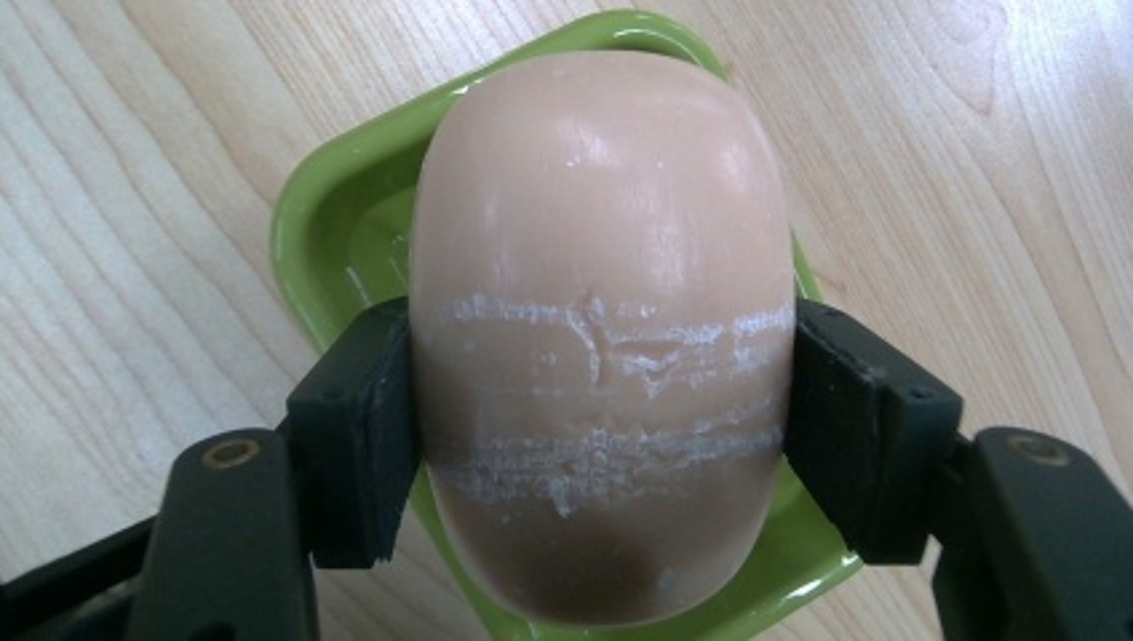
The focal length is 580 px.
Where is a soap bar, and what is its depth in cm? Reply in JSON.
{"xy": [602, 273], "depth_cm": 7.1}
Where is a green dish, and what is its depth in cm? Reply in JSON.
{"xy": [343, 206], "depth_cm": 11.2}
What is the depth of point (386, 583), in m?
0.15
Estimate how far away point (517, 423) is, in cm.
7.6
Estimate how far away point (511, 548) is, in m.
0.08
